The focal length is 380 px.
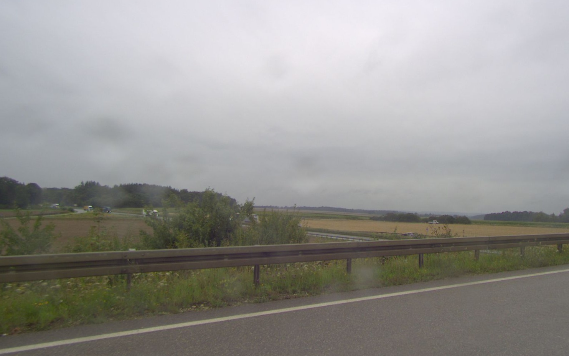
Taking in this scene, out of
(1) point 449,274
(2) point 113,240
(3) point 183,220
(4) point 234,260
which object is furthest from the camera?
(3) point 183,220

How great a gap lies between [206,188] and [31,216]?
5189 millimetres

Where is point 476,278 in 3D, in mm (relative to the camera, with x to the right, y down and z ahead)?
(3618, 1823, 6947)

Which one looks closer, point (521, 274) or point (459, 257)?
point (521, 274)

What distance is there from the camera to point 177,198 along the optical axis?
12007 mm

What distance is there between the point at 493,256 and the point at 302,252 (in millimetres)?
5867

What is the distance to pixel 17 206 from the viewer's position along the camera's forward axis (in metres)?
11.7

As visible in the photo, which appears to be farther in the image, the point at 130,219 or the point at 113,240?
the point at 130,219

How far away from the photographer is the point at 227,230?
11634 millimetres

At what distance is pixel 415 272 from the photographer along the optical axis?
24.3 ft

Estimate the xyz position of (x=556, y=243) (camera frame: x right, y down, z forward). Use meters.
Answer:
(8.20, 1.90, 11.09)

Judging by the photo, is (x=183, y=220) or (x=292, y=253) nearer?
(x=292, y=253)

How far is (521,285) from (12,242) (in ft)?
43.1

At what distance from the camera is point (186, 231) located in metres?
11.3

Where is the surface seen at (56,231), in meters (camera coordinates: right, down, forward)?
(-7.37, 1.67, 12.34)

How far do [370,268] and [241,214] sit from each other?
4933 millimetres

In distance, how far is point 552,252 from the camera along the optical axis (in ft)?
33.3

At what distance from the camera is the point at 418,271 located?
755 cm

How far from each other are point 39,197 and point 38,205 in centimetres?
21

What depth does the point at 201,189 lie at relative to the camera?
41.1 feet

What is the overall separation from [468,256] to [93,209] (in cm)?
833

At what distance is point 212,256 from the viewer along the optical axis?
223 inches

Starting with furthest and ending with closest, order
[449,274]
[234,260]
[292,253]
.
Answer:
[449,274], [292,253], [234,260]
